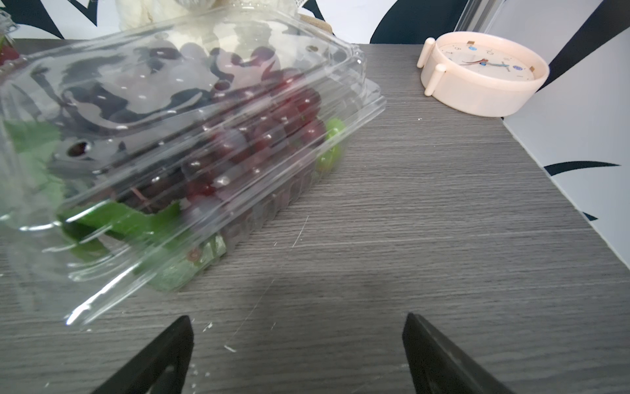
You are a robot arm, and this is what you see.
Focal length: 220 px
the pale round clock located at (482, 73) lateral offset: Right 20 cm
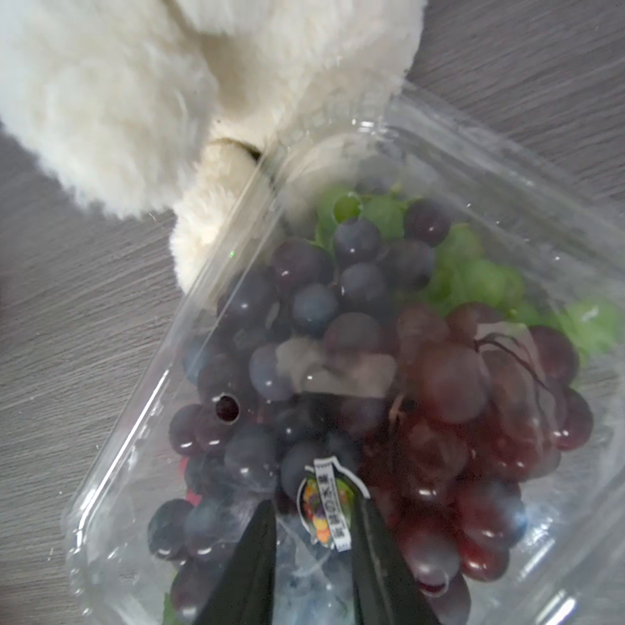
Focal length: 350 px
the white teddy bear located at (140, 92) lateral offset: Left 4 cm
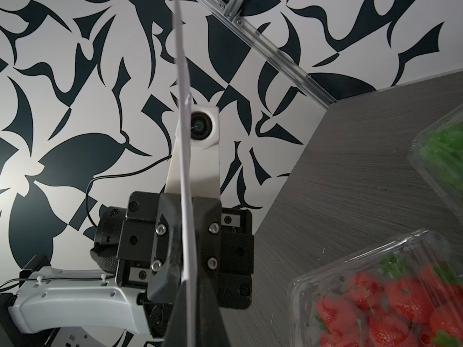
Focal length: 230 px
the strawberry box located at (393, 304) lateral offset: Right 21 cm
